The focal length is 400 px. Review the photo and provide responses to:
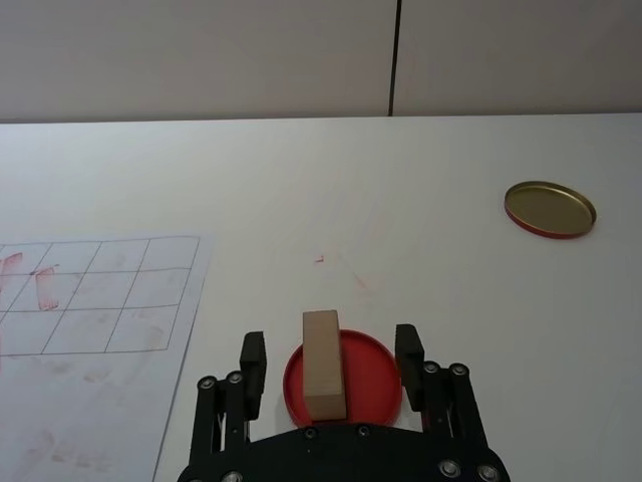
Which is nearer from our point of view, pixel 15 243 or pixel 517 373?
pixel 517 373

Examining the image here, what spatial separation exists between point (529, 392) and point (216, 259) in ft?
0.73

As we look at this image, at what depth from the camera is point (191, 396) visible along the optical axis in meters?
0.23

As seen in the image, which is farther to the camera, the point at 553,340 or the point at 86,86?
the point at 86,86

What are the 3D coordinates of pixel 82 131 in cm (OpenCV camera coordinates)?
(-25.5, -11.9, 42.2)

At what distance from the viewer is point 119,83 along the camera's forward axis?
41.7 centimetres

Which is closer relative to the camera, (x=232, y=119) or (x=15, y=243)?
(x=15, y=243)

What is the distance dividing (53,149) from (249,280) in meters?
0.28

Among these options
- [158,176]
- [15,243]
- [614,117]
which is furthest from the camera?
[614,117]

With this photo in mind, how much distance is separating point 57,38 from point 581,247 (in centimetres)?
50.7

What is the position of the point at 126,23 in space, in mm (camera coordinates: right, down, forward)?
(-185, -209, 376)

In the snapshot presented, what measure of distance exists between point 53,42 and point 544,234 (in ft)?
1.59

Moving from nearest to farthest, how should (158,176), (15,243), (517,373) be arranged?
1. (517,373)
2. (15,243)
3. (158,176)

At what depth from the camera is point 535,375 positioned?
8.91 inches

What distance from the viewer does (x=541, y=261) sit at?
0.938ft

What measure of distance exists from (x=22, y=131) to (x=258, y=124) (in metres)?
0.26

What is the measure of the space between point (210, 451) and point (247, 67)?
0.38 m

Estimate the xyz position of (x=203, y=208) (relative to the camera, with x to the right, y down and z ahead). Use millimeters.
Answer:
(-100, -28, 338)

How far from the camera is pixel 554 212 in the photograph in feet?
1.03

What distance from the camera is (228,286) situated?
28.2 centimetres

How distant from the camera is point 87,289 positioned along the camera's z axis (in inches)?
11.16

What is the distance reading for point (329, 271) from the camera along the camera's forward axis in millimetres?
288

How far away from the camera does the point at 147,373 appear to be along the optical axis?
0.24 m
